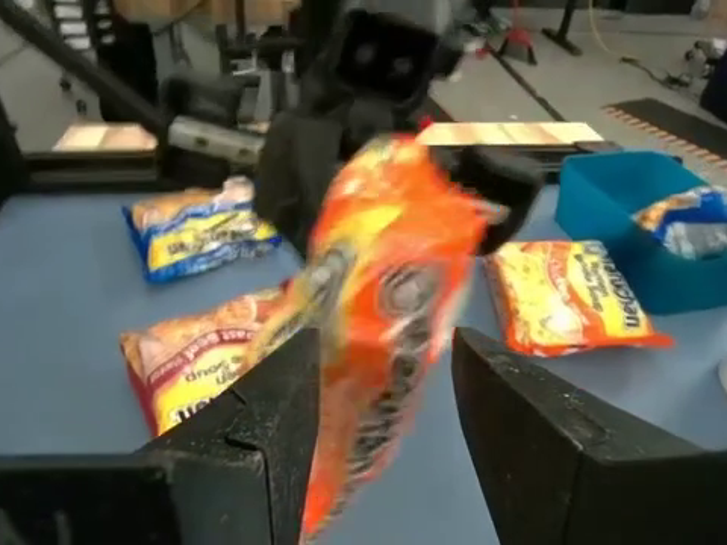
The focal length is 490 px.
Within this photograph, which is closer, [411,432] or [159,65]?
[411,432]

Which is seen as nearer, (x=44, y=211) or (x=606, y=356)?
(x=606, y=356)

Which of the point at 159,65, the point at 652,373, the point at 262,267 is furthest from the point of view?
the point at 159,65

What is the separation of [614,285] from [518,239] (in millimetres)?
120

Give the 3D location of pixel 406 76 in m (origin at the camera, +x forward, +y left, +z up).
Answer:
(0.228, -0.020, 0.090)

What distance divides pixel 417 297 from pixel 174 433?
0.06 m

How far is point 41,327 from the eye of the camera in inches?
15.19

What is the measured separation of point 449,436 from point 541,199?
351 millimetres

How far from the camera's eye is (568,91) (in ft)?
10.51

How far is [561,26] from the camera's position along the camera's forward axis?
4.10m

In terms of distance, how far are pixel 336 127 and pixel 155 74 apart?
4.973ft

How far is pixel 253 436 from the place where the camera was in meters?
0.06

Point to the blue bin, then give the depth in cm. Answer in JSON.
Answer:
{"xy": [688, 279], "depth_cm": 41.3}

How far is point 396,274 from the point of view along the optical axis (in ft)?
0.36

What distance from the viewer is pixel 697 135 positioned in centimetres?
277.3

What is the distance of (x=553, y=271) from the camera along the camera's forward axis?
0.42 metres

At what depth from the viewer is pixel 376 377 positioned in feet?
0.38

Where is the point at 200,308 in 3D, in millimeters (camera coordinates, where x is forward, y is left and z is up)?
(411, 136, -30)
